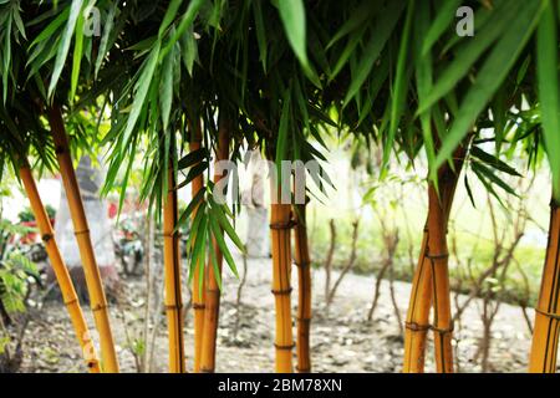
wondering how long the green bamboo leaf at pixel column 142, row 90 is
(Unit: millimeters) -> 200 millimeters
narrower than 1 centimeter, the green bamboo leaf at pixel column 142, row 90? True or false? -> false
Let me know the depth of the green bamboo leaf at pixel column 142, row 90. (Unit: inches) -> 61.8 inches
